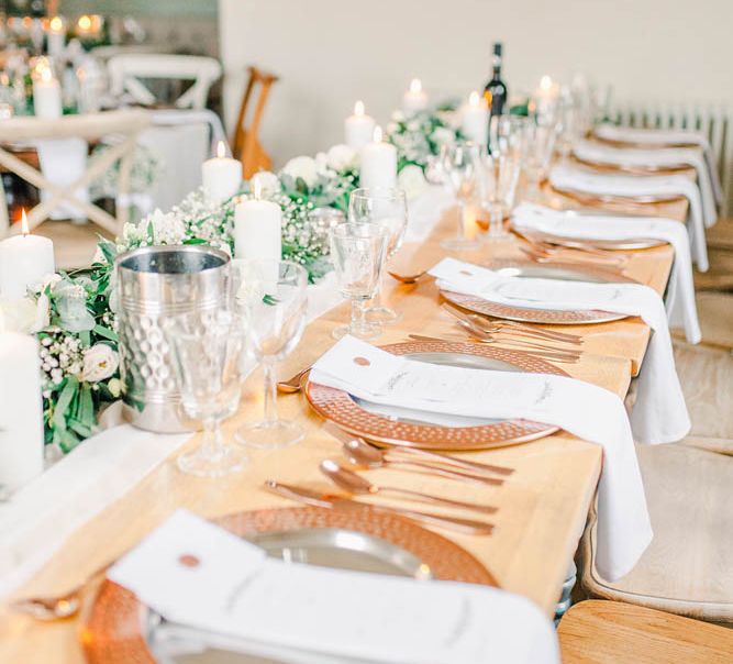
nearest pick (the tall pillar candle at (257, 228), the copper charger plate at (414, 539)): the copper charger plate
straight-line distance the tall pillar candle at (257, 228) to the copper spoon at (374, 489): 1.9ft
the white folded napkin at (325, 606) or point (628, 253) farther away: point (628, 253)
